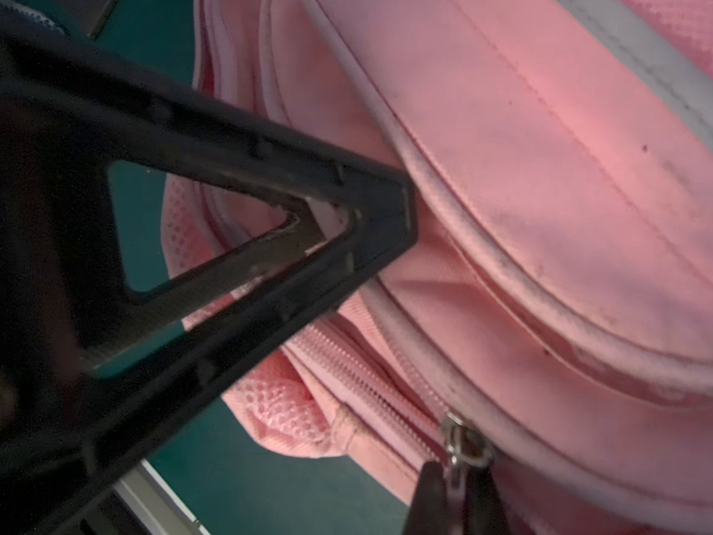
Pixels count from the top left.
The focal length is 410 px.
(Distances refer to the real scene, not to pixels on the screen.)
est. distance the spot at column 461, row 462 to the spot at column 489, row 520	1 in
lens-to-spot at column 356, row 471 distance	8 in
lens-to-spot at column 310, row 262 distance	4 in
farthest of the spot at column 393, row 473 and the spot at column 638, row 8	The spot at column 393, row 473
closest between the spot at column 489, row 520 and the spot at column 356, row 405	The spot at column 489, row 520
the spot at column 461, row 462 distance to camera	4 in
real distance the spot at column 393, row 473 to the spot at column 310, row 262	3 in
